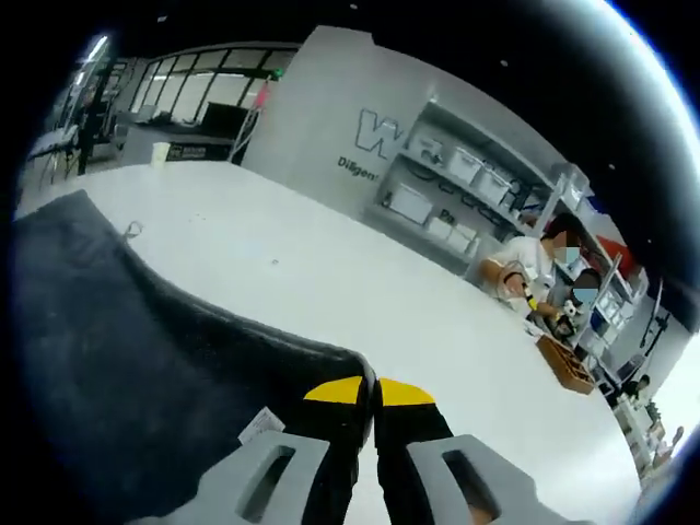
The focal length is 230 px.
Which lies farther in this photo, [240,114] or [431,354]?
[240,114]

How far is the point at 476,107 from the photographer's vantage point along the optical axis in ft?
6.199

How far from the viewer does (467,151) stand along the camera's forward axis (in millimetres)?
2093

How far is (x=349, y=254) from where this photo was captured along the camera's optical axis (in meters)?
0.565

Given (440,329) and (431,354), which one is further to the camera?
(440,329)

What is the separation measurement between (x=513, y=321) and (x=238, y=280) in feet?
3.225

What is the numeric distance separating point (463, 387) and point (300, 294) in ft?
0.976

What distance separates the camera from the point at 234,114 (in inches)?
90.09

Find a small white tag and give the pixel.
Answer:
(260, 422)

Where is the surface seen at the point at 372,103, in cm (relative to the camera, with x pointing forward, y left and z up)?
(204.7, -11.0, 187.4)

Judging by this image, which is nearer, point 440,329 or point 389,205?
point 440,329

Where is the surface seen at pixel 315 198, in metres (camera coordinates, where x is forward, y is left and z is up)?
(2.545, 0.543, 0.864)

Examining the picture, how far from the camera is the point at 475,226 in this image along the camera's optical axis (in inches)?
94.97

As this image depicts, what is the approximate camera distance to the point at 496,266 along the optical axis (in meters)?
0.988

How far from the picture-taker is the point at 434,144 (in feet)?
5.745

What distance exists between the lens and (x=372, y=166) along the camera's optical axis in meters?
2.338

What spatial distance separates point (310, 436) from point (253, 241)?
40.7cm

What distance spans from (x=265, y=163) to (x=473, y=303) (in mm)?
2623
